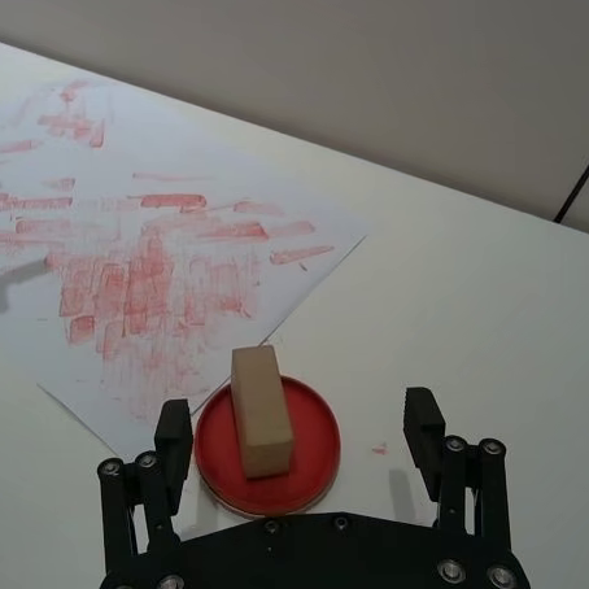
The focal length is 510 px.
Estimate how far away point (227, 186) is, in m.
0.358
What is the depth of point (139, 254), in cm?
30.6
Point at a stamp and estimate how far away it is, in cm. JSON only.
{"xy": [261, 409], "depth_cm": 20.3}
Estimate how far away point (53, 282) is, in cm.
28.7
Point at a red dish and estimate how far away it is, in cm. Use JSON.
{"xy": [314, 437], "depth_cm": 23.2}
